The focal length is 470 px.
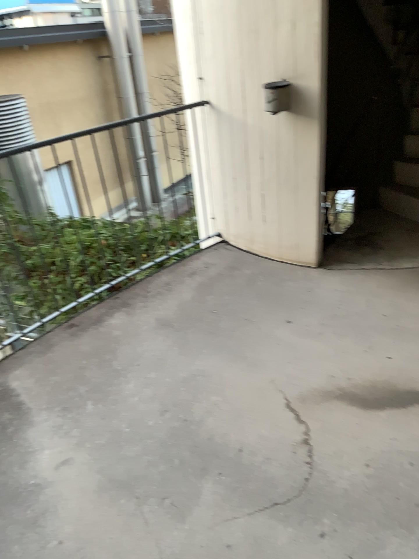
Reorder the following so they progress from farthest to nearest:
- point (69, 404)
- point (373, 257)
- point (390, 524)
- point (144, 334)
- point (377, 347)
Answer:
1. point (373, 257)
2. point (144, 334)
3. point (377, 347)
4. point (69, 404)
5. point (390, 524)

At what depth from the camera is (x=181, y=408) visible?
2.05 metres

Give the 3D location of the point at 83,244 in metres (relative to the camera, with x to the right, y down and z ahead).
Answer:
(-0.78, -0.18, 2.90)

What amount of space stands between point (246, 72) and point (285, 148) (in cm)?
50

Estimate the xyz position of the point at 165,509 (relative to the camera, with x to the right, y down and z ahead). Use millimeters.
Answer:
(-148, 817, 1618)

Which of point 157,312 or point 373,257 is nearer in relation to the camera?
point 157,312

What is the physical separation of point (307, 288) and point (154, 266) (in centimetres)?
107

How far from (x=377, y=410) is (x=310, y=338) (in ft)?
1.85

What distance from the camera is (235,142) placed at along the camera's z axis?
3047 mm

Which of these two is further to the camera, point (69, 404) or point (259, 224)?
point (259, 224)

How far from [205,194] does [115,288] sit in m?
1.01

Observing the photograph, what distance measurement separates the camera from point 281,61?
261cm

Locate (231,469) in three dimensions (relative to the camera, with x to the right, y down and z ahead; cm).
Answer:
(9, 73, 175)

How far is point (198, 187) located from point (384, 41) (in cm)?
207

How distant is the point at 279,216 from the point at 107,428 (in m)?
1.75

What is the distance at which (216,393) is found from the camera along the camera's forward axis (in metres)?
2.12

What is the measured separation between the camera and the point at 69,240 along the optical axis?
2.84m

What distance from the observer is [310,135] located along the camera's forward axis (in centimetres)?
272

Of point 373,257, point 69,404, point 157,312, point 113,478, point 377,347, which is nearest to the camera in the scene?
point 113,478

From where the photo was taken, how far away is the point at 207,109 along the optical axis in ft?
10.3

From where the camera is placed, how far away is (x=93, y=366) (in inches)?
93.0

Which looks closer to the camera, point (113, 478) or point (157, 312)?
point (113, 478)

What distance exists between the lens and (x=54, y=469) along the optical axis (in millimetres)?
1811
